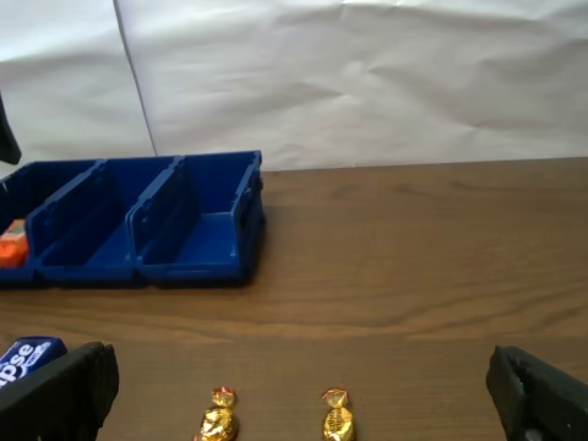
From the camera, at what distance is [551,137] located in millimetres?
566

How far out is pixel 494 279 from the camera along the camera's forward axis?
36.7 cm

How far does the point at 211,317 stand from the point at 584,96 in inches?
22.23

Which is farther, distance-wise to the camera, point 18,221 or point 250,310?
point 18,221

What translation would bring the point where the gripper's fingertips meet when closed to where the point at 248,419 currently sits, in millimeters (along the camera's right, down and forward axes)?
(-34, 102, 169)

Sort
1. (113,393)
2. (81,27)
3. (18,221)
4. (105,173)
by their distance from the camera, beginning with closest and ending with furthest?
(113,393)
(18,221)
(105,173)
(81,27)

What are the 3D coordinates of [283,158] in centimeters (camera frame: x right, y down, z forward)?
(-1.5, -9.4, 61.2)

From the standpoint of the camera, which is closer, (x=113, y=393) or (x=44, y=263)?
(x=113, y=393)

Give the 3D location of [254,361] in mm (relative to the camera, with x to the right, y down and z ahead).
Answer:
(-31, 109, 310)

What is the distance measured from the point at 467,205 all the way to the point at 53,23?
1.927 feet

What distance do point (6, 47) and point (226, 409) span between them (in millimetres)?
588

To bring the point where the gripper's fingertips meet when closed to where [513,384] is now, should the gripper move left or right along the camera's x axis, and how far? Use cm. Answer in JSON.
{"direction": "right", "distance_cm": 4.5}

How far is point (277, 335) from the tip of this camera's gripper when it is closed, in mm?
242

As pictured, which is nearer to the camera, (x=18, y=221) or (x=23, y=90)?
(x=18, y=221)

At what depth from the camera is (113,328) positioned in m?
0.355

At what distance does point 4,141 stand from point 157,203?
137 millimetres

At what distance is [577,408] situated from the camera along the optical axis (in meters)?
0.066

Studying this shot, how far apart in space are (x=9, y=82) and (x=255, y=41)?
0.366 meters

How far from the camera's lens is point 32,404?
70 millimetres

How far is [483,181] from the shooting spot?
0.542 meters

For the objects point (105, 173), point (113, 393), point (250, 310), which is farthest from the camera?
point (105, 173)

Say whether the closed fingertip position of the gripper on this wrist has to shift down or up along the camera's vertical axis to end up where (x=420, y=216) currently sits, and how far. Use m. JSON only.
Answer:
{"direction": "up", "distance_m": 0.037}

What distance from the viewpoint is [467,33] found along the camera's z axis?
505 mm

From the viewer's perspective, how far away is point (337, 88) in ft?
1.810

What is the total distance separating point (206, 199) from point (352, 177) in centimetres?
21.4

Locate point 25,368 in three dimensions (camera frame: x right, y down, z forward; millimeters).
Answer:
(-194, 107, 293)

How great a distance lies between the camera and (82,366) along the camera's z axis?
0.278 feet
